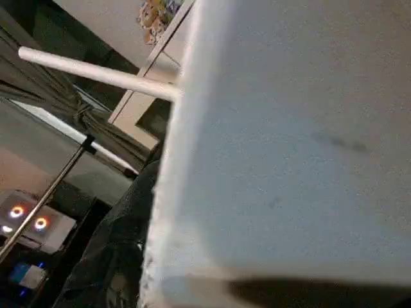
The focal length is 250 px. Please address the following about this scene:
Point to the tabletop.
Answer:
[289,141]

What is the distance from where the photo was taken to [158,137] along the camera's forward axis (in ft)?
2.919
